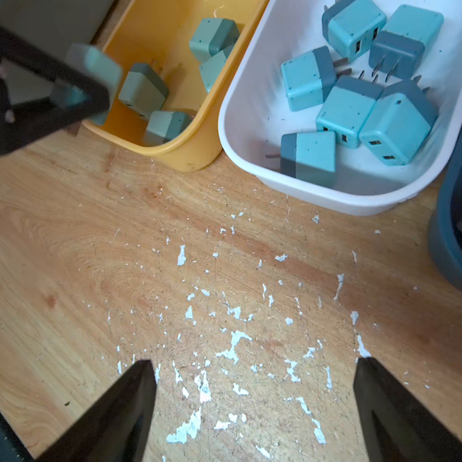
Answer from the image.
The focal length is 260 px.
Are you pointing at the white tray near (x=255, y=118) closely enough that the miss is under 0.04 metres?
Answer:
No
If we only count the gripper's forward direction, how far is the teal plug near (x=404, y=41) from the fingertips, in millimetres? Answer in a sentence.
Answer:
For the fingertips to be even with the teal plug near (x=404, y=41), the arm must advance 195 millimetres.
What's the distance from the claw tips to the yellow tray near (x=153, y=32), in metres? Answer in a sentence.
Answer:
Measured at the fingertips, my distance to the yellow tray near (x=153, y=32) is 0.379 metres.
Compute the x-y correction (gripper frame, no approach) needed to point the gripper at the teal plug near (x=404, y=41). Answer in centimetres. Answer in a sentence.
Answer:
The alignment correction needed for the teal plug near (x=404, y=41) in gripper coordinates is 12.3 centimetres to the right and 12.0 centimetres up.
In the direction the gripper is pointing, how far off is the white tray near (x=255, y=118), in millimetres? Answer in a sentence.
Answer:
The remaining forward travel before the fingers are even with the white tray near (x=255, y=118) is 208 millimetres.
